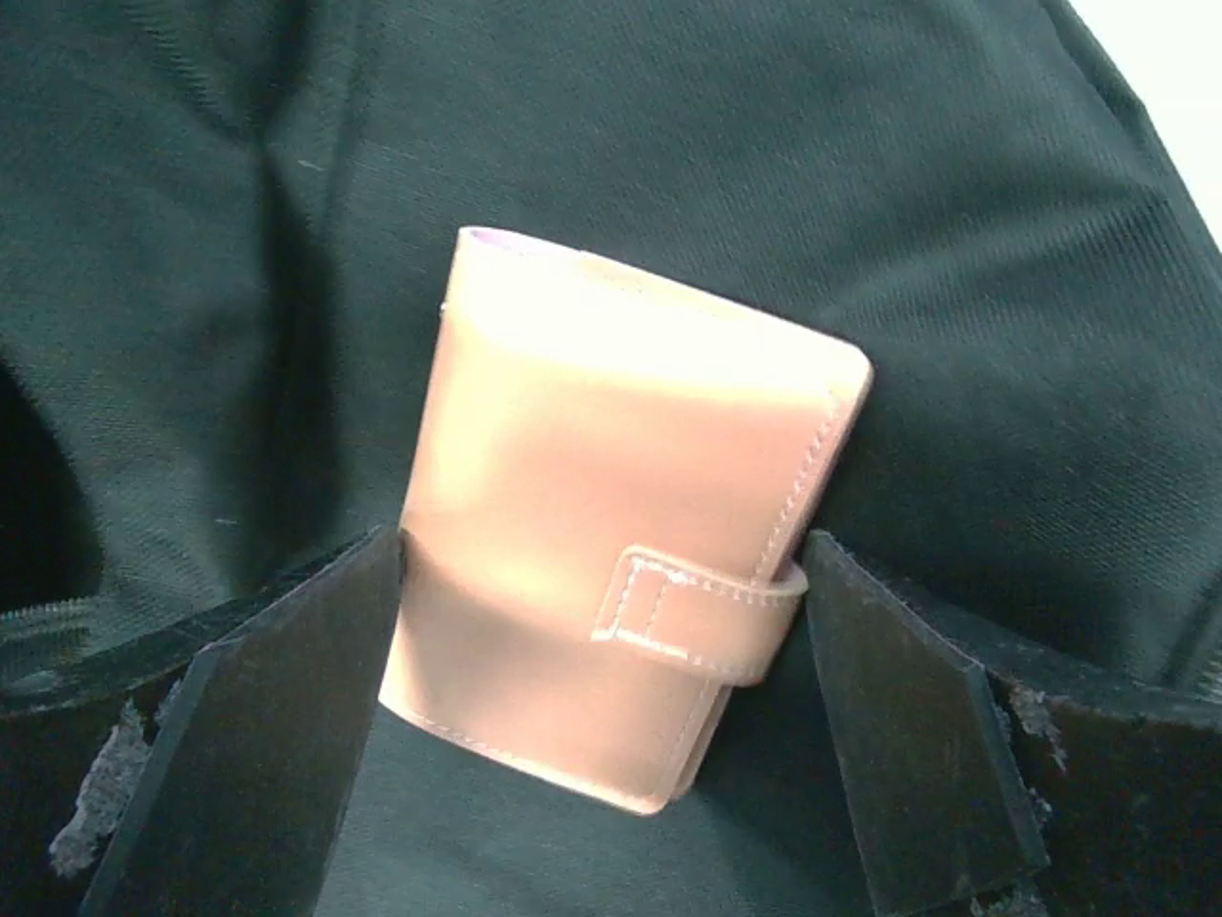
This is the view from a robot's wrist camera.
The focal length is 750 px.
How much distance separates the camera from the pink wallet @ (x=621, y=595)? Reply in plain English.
From the viewpoint of this photo, the pink wallet @ (x=621, y=595) is 14.1 cm away.
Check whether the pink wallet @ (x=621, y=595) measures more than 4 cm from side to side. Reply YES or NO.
YES
